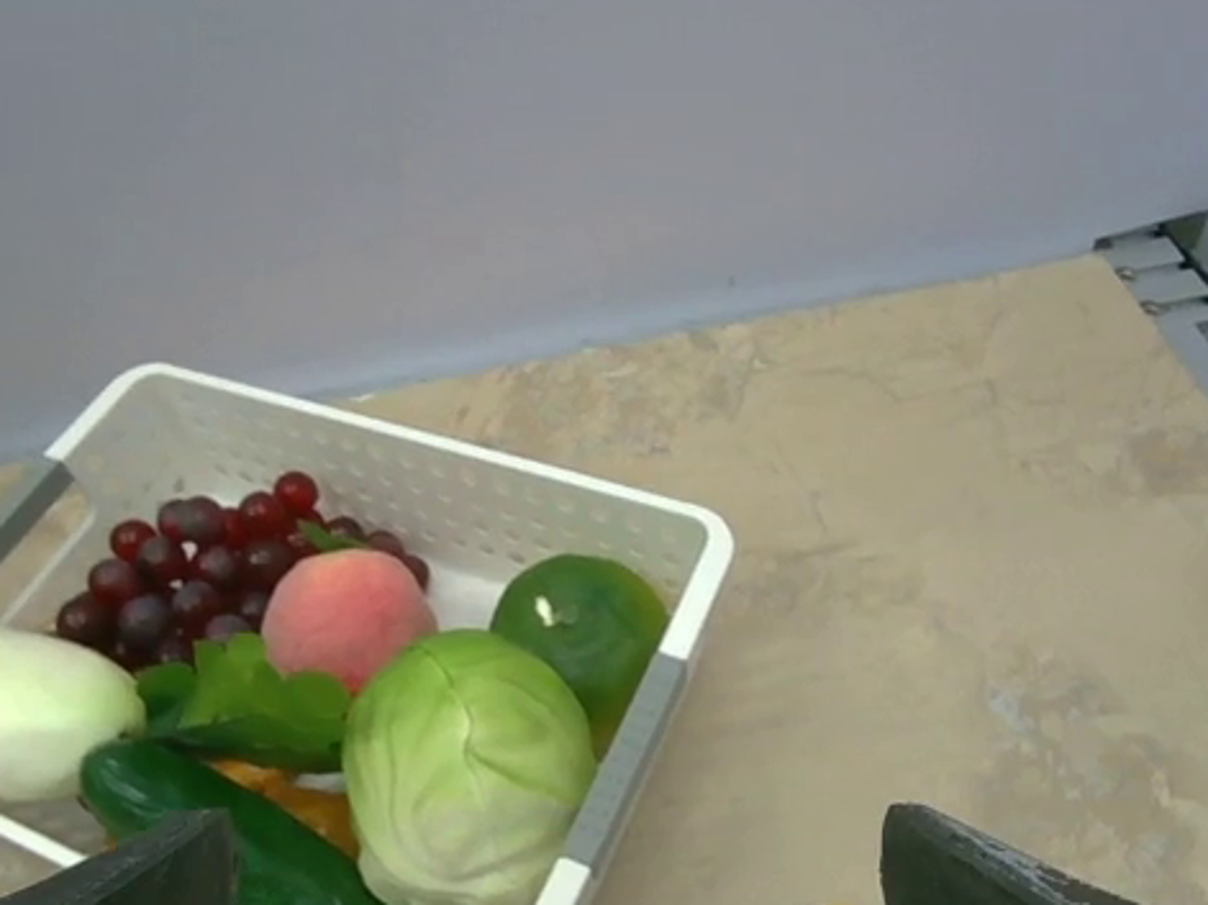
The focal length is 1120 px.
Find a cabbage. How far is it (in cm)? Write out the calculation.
Pixel: (465, 775)
Edges: (345, 728), (571, 827)
Size in the image = sqrt((571 - 345)**2 + (827 - 728)**2) = 247 px
Actual size ~ 8.0 cm
Depth = focal length * actual size / size in the image = 1120 * 8.0 / 247 = 36.3 cm
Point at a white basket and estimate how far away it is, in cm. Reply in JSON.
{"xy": [645, 711], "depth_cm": 36.8}
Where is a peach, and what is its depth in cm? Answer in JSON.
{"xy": [347, 616], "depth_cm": 42.5}
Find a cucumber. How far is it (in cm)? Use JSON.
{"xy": [280, 883], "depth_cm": 35.6}
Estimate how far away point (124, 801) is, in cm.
35.0
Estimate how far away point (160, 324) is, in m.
0.579
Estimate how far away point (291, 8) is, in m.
0.468
